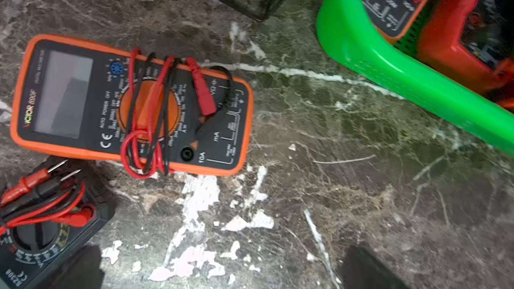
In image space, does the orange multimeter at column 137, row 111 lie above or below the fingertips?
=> Above
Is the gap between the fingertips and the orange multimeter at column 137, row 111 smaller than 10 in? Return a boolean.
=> True
